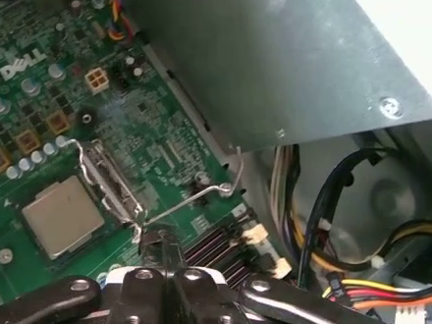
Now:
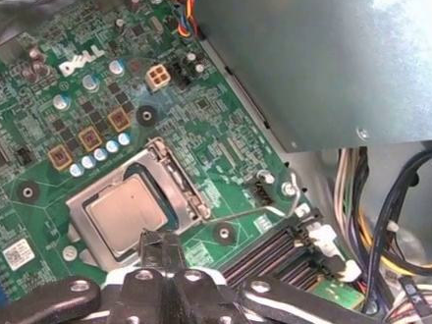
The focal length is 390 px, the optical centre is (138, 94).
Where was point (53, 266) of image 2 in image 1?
out of view
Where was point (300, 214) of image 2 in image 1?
[237, 214]
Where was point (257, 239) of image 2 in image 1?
[194, 239]
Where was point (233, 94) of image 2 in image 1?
[173, 97]
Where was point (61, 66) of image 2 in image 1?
[1, 69]
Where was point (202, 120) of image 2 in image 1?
[142, 122]
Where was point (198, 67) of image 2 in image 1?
[136, 70]
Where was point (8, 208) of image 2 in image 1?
out of view
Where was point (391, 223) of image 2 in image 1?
[322, 221]
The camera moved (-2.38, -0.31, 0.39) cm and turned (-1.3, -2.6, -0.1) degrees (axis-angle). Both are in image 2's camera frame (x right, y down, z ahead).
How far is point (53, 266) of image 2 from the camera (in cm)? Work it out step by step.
In image 1: out of view, so can't triangulate
Depth ≈ 19.8 cm
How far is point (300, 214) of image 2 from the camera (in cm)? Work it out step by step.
In image 1: (237, 214)
Lens distortion: small
Without the rotation = (237, 214) rotated by (1.3, 2.6, 0.1) degrees = (255, 206)
Parallax in x = 255 - 300 = -45 px
Pixels from centre = 255 - 138 = 117 px
Depth = (focal length × move right - pixels from centre × move ahead) / parallax = (390 × (-2.38) - 117 × 0.39) / (-45) = (-928.2 - 45.63) / (-45) = -973.83 / (-45) = 21.6 cm
